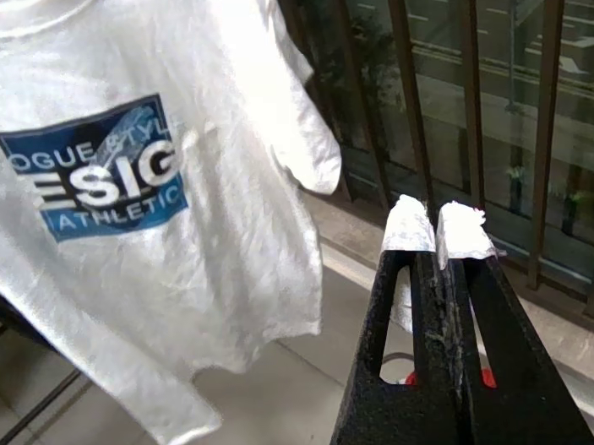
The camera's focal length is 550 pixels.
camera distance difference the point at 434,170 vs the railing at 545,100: 0.33 m
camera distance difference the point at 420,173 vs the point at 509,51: 0.35 m
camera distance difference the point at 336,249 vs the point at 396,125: 0.31 m
